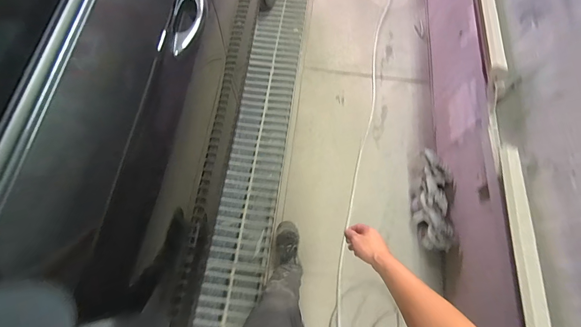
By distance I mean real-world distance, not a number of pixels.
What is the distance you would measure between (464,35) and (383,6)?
0.674m

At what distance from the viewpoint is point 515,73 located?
1025 millimetres

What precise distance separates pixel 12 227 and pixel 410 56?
6.226 feet

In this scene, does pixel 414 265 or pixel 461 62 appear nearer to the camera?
pixel 414 265

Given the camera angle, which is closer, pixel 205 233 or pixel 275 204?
pixel 205 233

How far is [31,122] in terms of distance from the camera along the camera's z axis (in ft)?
1.390

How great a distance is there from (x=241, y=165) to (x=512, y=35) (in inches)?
49.20

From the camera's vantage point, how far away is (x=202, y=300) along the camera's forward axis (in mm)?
1367

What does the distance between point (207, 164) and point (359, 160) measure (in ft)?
2.421

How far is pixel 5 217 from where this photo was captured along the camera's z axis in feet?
1.744

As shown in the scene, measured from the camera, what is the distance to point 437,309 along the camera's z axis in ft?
1.468

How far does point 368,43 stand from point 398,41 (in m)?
0.175

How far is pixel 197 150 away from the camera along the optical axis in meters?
1.237

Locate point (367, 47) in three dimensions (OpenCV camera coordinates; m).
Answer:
(0.461, -0.694, 1.858)

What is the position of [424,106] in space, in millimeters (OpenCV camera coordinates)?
(704, -302, 1642)

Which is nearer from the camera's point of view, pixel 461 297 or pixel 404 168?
pixel 461 297

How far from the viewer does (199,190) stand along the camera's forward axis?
1.300m

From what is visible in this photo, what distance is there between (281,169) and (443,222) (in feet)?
2.516

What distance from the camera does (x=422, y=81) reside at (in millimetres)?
1730

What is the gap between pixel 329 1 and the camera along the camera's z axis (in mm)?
1978

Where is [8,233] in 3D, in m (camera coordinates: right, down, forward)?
(-0.481, 0.120, 0.531)

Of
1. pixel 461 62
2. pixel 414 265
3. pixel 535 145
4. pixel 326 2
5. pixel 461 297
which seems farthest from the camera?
pixel 326 2

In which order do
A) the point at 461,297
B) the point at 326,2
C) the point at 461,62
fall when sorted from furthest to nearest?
the point at 326,2 → the point at 461,62 → the point at 461,297
